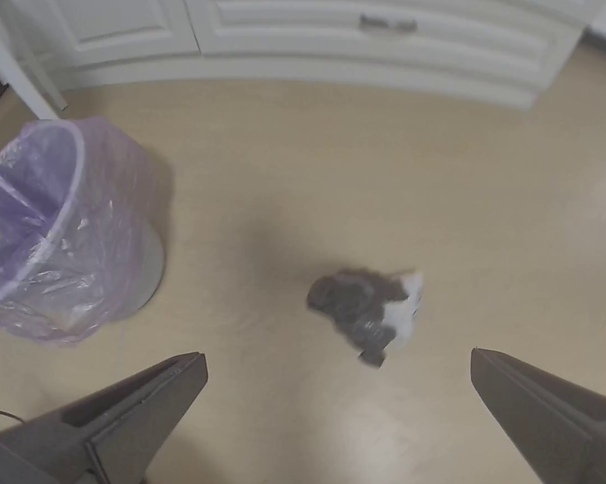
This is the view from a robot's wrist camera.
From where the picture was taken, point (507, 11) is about 0.340 metres away.
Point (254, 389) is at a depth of 0.387 metres.
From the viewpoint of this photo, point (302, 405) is 0.375 metres away.
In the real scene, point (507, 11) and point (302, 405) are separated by 0.733 metres, point to point.
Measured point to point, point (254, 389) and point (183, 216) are 0.309 metres apart.
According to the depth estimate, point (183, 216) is 0.496 metres from the camera.
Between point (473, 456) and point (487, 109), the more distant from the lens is point (487, 109).
